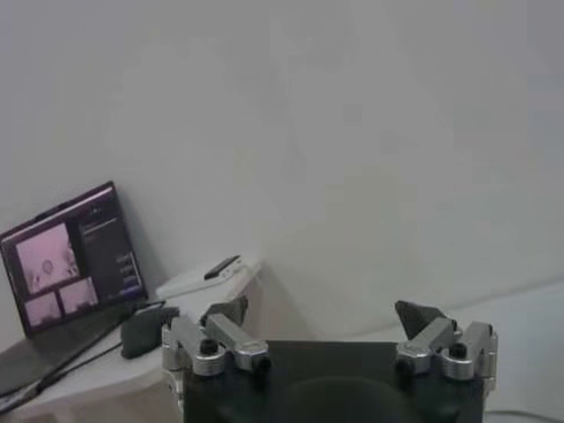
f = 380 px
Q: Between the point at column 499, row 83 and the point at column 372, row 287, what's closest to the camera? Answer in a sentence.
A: Between the point at column 499, row 83 and the point at column 372, row 287, the one closer to the camera is the point at column 499, row 83.
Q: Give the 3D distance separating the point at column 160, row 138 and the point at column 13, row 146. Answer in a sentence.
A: The point at column 13, row 146 lies at a distance from the point at column 160, row 138 of about 37.0 cm.
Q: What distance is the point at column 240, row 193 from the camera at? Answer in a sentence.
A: The distance from the camera to the point at column 240, row 193 is 72.6 cm.
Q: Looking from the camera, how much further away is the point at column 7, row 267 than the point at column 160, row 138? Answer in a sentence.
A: Compared with the point at column 160, row 138, the point at column 7, row 267 is farther from the lens by 17.5 cm.
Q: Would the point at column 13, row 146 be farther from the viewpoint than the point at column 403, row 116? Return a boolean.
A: True
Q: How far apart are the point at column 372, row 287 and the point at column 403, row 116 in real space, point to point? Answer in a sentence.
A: The point at column 403, row 116 lies at a distance from the point at column 372, row 287 of about 30.6 cm.
